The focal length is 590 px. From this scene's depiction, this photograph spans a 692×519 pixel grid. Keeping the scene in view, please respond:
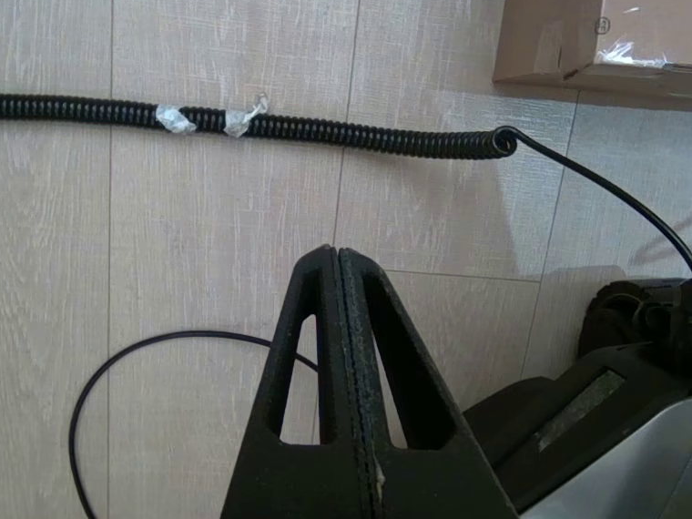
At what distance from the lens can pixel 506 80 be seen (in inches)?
20.09

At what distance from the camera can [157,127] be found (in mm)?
497

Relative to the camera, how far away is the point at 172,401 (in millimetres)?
566

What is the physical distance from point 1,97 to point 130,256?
0.171 meters

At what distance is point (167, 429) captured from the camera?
572 mm

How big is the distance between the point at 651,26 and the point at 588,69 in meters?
0.041

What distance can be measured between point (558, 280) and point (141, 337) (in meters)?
0.399

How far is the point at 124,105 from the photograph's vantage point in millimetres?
486

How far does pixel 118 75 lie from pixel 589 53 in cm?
36.1

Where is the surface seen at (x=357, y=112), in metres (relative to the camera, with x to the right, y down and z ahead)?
(0.008, -0.126, 0.520)

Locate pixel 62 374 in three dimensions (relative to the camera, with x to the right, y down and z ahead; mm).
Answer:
(-280, 113, 548)

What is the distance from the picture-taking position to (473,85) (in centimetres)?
52.4

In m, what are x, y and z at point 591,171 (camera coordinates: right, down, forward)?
(0.210, -0.075, 0.538)

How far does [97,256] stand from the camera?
52.5 centimetres

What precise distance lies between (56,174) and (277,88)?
21.0 centimetres

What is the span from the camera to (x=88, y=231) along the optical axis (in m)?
0.519

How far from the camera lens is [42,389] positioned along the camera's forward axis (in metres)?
0.549

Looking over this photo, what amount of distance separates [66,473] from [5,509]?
0.083 metres
